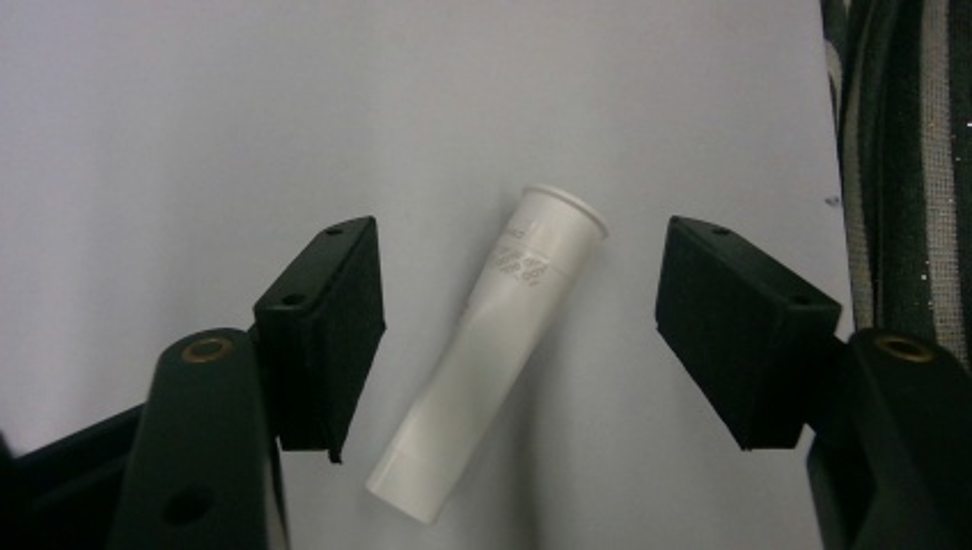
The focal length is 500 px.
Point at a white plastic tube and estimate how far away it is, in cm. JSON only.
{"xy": [494, 354], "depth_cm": 12.8}
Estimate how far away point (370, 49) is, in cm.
15.7
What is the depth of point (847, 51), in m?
0.211
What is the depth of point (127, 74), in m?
0.151
